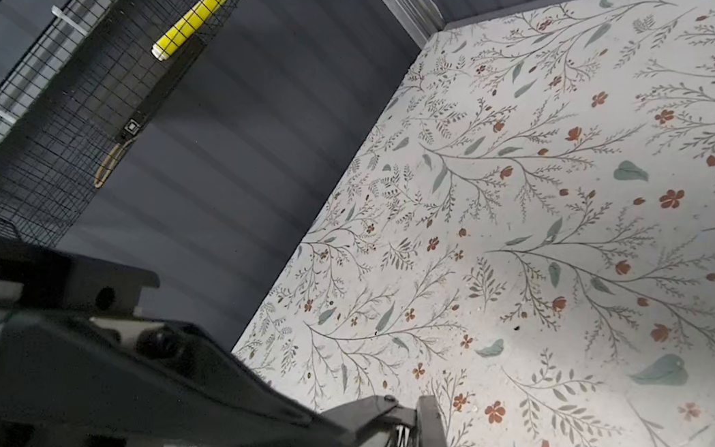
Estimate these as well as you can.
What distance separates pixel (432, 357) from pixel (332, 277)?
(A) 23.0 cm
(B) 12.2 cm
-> (A) 23.0 cm
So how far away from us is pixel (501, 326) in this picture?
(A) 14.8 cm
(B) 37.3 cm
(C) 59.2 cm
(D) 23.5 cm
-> (B) 37.3 cm
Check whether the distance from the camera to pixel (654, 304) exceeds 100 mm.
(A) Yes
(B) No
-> (A) Yes
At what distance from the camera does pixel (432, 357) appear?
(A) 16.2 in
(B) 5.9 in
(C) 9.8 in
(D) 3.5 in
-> (A) 16.2 in
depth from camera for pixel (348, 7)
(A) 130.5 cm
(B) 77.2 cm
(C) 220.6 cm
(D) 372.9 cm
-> (B) 77.2 cm
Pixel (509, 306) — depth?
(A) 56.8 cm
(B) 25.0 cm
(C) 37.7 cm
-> (C) 37.7 cm
